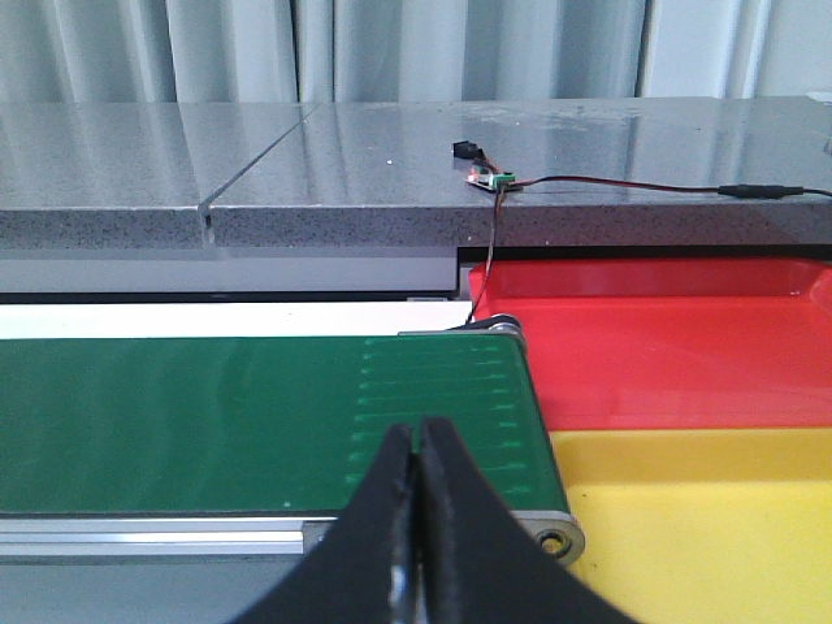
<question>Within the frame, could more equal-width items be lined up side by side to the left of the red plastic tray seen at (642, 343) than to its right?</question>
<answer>yes</answer>
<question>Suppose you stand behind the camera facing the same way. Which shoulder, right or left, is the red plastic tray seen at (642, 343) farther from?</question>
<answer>left</answer>
